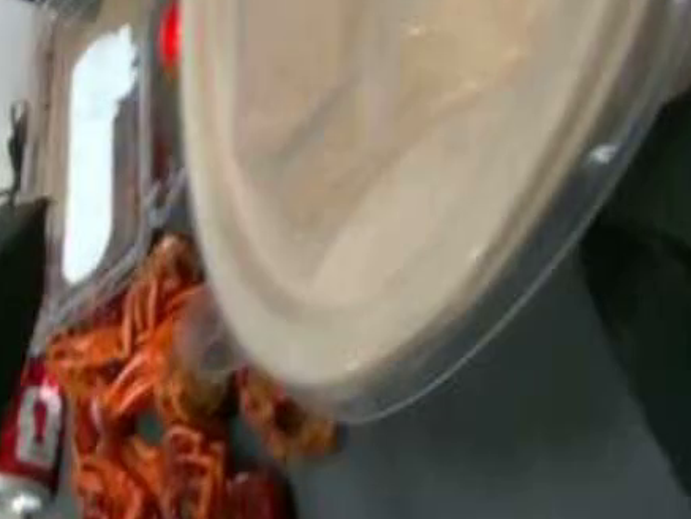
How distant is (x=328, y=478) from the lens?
0.223m

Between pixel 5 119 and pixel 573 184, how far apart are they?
823 millimetres

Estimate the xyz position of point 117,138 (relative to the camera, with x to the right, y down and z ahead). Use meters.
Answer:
(-0.117, -0.046, 0.381)

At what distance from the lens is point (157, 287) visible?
1.000ft

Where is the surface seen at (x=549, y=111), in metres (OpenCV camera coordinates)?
(0.023, -0.013, 0.091)

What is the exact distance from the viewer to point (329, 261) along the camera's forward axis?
126 mm

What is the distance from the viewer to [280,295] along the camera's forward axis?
0.133 meters

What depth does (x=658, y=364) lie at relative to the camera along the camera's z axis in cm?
11.5

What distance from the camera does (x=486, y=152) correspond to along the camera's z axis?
9.7 centimetres

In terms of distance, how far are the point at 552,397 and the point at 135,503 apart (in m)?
0.190

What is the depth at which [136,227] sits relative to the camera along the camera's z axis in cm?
33.9

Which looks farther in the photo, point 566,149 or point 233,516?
point 233,516

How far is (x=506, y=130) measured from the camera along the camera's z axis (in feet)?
0.312

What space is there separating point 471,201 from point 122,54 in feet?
1.133

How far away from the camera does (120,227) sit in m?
0.350

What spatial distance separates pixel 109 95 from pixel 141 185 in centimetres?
8.2

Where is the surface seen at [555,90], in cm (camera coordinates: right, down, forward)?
(2.3, -1.4, 9.0)

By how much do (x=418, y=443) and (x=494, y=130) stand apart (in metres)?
0.109

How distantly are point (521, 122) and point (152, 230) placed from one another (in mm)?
252
